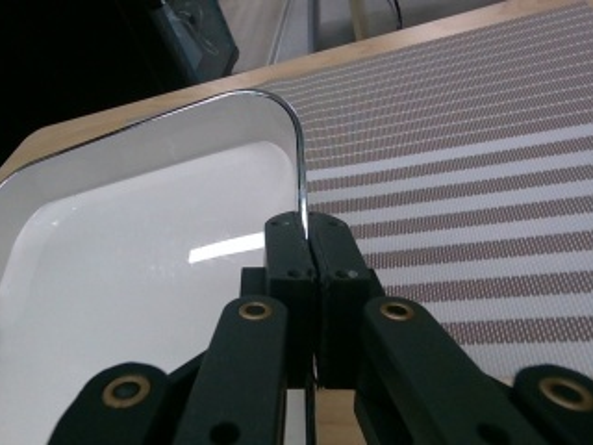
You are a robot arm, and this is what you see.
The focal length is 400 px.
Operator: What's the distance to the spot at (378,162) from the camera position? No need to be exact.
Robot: Around 0.28 m.
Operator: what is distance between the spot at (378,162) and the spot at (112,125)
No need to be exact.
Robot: Around 0.34 m.
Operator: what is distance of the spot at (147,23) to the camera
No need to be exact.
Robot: Around 1.21 m.
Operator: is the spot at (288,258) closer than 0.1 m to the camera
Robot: Yes.
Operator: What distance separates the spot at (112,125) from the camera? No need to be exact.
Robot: Around 0.46 m.
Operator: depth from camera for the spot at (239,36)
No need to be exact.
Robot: Around 2.03 m.
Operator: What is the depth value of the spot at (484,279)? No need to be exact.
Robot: Around 0.20 m.
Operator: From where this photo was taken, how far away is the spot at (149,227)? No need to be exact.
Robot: Around 0.18 m.
